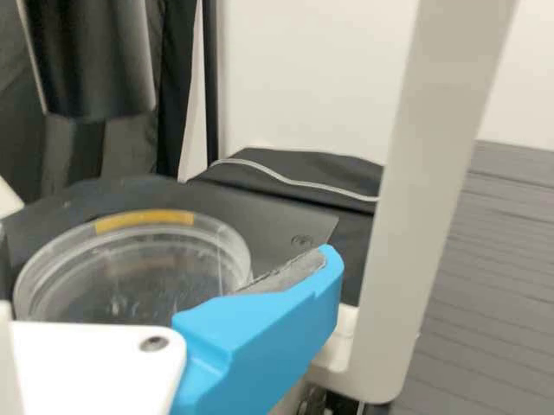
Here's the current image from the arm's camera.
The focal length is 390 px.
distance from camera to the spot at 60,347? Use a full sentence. Looking through the camera, the spot at 60,347 is about 62 millimeters away.
